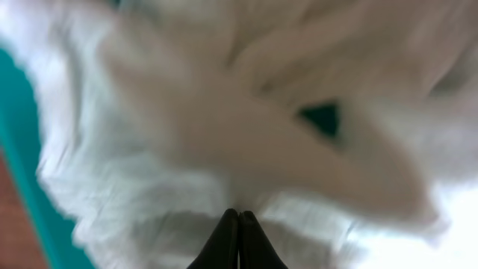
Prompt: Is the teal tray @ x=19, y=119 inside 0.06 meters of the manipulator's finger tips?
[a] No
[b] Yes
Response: a

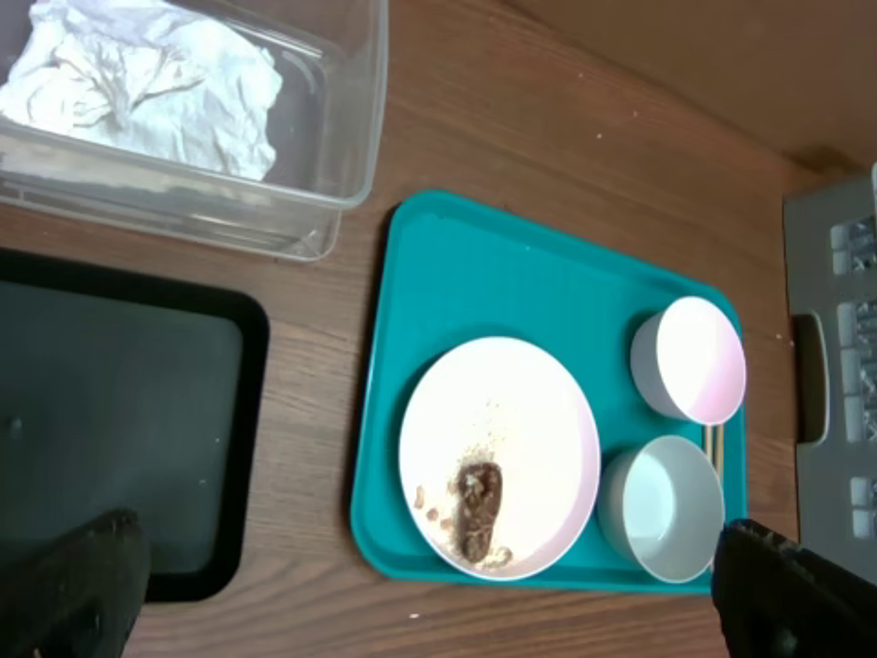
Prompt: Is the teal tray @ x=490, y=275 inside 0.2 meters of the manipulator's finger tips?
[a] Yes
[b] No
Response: b

